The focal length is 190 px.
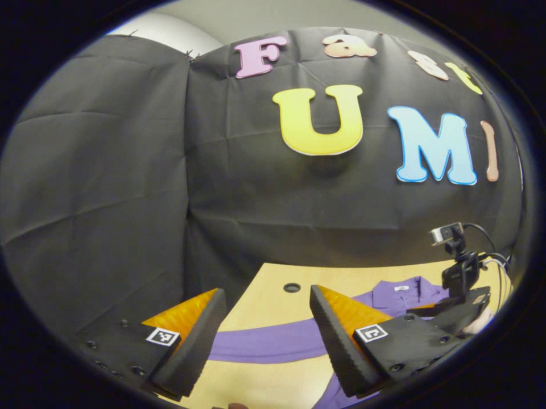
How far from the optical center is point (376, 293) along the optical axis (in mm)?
450

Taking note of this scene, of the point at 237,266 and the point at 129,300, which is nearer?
the point at 129,300

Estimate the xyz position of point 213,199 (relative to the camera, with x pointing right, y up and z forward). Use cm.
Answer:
(-28.6, 2.8, 84.5)

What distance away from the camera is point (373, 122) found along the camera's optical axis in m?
0.557

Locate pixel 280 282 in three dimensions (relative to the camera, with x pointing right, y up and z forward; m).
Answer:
(0.029, -0.326, 0.614)

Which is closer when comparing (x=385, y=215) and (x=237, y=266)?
(x=385, y=215)

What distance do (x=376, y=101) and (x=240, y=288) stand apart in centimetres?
120.6

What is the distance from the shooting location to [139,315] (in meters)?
0.471

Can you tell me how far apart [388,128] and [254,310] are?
2.823ft

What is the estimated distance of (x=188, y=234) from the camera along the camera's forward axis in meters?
0.933

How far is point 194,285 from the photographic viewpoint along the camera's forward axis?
903 mm

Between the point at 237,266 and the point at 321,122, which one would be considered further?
the point at 237,266

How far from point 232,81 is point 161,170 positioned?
0.645 meters

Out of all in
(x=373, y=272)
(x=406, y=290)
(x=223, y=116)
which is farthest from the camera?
(x=223, y=116)

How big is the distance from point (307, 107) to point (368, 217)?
554mm

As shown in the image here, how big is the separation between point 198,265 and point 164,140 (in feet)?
2.682

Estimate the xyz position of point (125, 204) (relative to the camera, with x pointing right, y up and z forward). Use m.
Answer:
(-0.588, 0.007, 0.554)

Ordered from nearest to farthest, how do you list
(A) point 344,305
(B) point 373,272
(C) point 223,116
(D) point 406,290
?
(A) point 344,305 → (D) point 406,290 → (B) point 373,272 → (C) point 223,116

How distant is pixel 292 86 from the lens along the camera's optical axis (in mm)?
654

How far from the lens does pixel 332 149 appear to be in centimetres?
64.3

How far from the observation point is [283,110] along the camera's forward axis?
0.675 meters

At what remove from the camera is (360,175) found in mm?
615

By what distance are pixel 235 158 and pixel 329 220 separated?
504 mm
